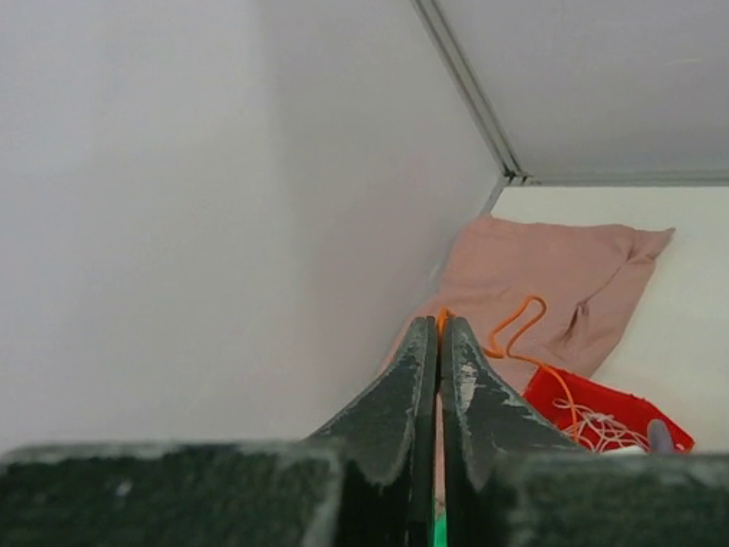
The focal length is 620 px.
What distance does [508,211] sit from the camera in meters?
1.062

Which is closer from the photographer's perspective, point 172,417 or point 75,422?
point 75,422

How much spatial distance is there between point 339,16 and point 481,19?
23.1 centimetres

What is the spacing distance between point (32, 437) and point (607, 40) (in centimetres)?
85.5

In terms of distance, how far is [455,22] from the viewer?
3.195 feet

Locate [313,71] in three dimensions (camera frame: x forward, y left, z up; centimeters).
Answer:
(84.4, 6.7, 27.4)

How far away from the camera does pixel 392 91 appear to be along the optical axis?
95.0cm

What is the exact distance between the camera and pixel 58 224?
25.66 inches

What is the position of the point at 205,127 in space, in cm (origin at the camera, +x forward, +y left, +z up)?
(74.8, 18.2, 17.2)

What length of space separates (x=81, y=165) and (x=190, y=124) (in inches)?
5.09

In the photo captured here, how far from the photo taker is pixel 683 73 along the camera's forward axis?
2.694 ft

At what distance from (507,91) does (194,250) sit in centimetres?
58.9

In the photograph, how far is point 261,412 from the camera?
83.4cm

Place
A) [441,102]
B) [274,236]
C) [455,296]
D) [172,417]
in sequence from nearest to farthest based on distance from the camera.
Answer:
[172,417], [274,236], [455,296], [441,102]

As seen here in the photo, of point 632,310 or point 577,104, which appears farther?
point 577,104

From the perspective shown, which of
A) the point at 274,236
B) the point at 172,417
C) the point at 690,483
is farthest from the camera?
the point at 274,236

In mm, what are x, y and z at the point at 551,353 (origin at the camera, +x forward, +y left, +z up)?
(796, -247, -106)

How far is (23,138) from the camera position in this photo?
0.622 meters

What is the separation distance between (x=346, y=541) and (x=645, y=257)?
86.9 cm

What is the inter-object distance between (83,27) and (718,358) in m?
0.773

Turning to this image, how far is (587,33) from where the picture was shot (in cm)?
85.6

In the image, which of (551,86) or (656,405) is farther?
(551,86)

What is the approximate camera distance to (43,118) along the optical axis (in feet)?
2.077
